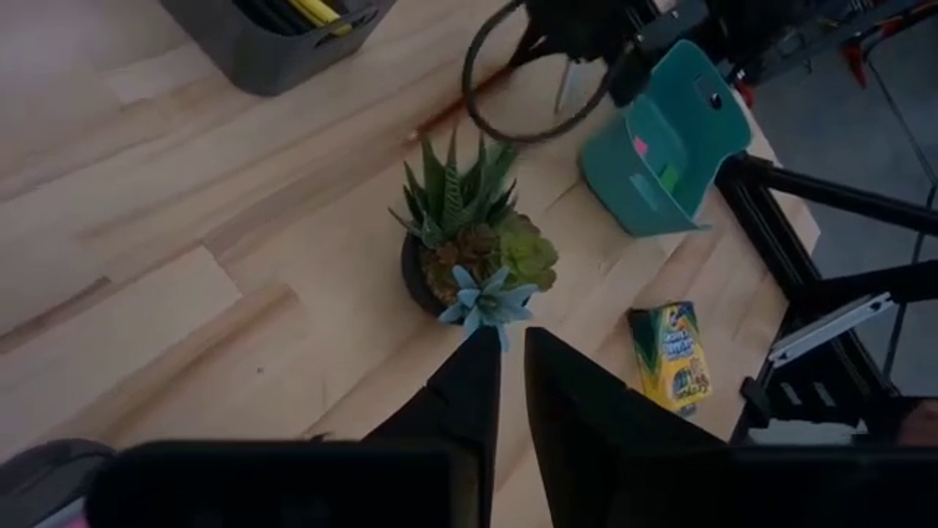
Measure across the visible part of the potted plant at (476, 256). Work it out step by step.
Real span ≈ 11.3 cm
Edge pixels: (439, 160), (505, 331)
Span in pixels = sqrt((505 - 439)^2 + (331 - 160)^2) = 183 px
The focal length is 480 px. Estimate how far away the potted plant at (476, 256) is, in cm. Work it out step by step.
Distance = focal length * real span / span in pixels = 480 * 11.3 / 183 = 29.6 cm
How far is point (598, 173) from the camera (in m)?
0.470
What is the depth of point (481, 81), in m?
0.450
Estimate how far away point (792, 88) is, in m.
2.844
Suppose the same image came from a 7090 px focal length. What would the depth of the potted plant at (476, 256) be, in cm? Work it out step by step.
Distance = focal length * real span / span in pixels = 7090 * 11.3 / 183 = 437.8 cm
